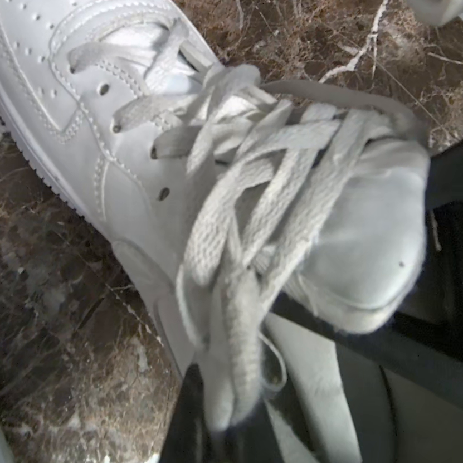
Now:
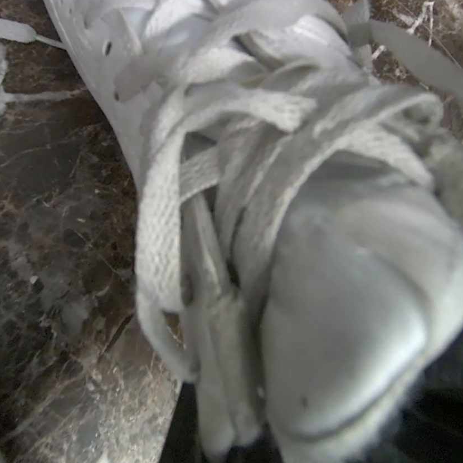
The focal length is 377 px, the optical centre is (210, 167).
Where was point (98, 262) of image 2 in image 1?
[74, 256]
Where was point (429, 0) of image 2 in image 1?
[373, 33]
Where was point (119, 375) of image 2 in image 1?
[90, 349]
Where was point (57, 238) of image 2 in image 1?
[40, 237]
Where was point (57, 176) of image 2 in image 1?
[41, 189]
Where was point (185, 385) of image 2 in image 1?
on the gripper
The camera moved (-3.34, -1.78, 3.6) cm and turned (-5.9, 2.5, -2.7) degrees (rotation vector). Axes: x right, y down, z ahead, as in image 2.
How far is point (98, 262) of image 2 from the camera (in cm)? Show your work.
In image 1: (74, 256)
Lens distortion: small, but non-square pixels can throw off triangulation
Depth by eye ≈ 15.9 cm
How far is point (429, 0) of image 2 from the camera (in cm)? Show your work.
In image 1: (373, 33)
Lens distortion: small, but non-square pixels can throw off triangulation
Depth by eye ≈ 28.9 cm
